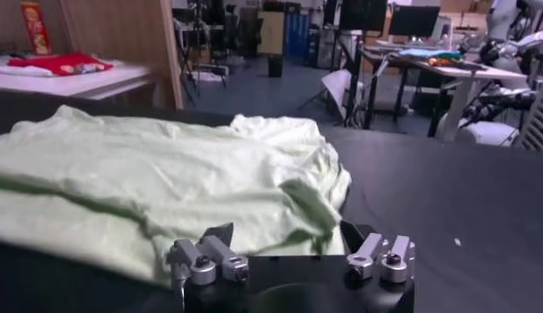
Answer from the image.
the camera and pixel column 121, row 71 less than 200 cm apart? yep
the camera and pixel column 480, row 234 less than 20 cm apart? nope
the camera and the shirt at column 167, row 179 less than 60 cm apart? yep
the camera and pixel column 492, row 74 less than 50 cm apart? nope
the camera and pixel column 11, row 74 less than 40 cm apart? nope
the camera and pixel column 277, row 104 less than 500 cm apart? yep
